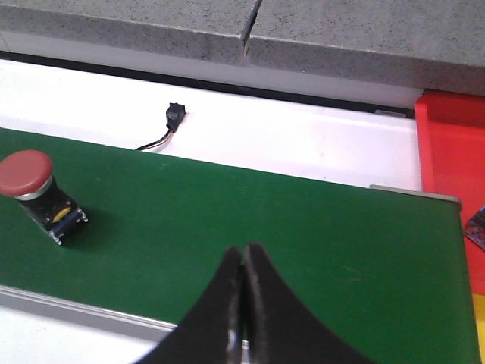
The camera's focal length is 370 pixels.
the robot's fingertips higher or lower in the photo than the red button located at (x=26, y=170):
Lower.
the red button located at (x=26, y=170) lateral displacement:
Left by 145 mm.
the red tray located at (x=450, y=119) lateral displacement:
Right by 256 mm.
